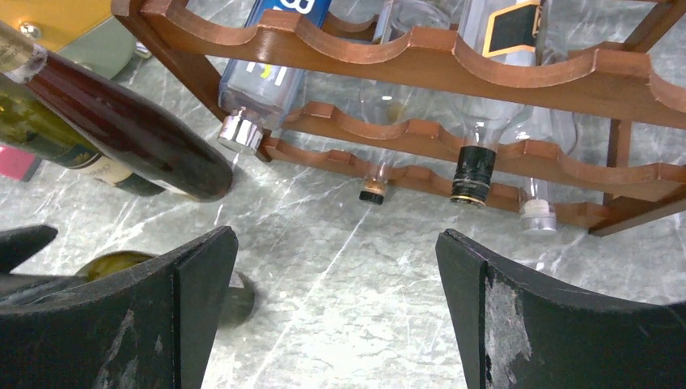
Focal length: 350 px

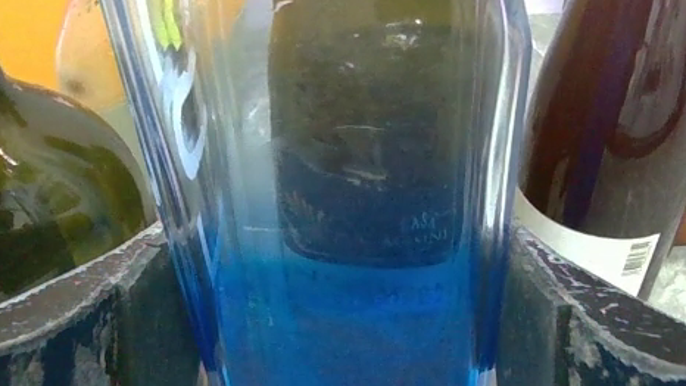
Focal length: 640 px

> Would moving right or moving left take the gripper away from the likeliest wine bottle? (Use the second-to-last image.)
right
